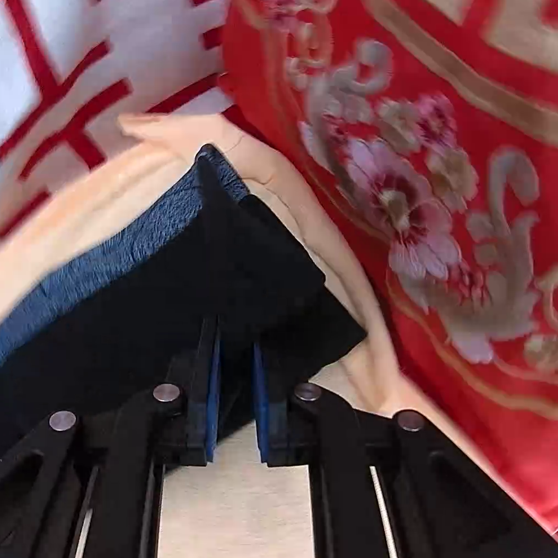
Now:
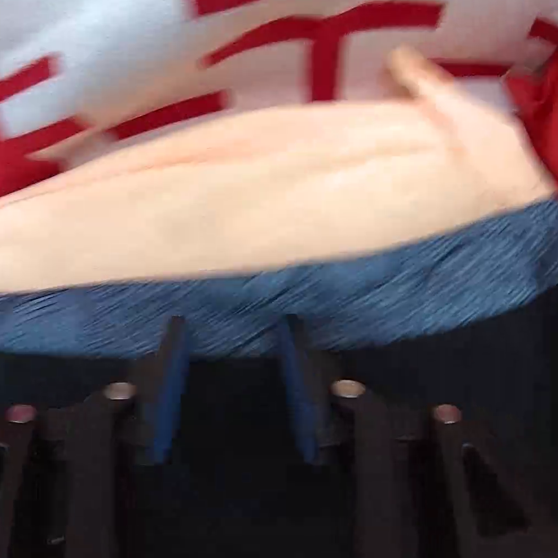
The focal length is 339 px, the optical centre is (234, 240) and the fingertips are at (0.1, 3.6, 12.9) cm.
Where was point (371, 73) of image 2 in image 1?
[116, 136]
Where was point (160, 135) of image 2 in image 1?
[22, 227]
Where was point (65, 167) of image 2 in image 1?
out of view
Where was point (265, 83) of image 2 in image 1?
[63, 172]
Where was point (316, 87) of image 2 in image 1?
[88, 161]
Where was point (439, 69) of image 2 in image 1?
[152, 113]
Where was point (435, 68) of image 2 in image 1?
[147, 115]
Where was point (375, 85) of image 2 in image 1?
[122, 141]
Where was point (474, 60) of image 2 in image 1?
[181, 87]
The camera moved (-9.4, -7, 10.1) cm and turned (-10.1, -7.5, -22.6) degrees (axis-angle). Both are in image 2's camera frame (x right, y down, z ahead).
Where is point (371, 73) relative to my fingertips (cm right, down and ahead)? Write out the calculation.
In image 1: (116, 136)
Lens distortion: too large to triangulate
Depth ≈ 15.7 cm
Right of the camera ≈ 7.4 cm
Down from the camera ≈ -9.1 cm
Offset = (right, down, depth) - fingertips = (7.4, -9.1, 15.7) - (0.1, 3.6, 12.9) = (7.3, -12.7, 2.8) cm
Would closing now pinch that exact spot? no
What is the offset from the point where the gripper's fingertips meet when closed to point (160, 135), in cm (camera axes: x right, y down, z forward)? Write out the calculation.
In image 1: (22, 227)
Lens distortion: too large to triangulate
Depth ≈ 18.6 cm
Right of the camera ≈ -4.2 cm
Down from the camera ≈ -6.1 cm
Offset = (right, down, depth) - fingertips = (-4.2, -6.1, 18.6) - (0.1, 3.6, 12.9) = (-4.3, -9.7, 5.7) cm
Would closing now pinch that exact spot? no
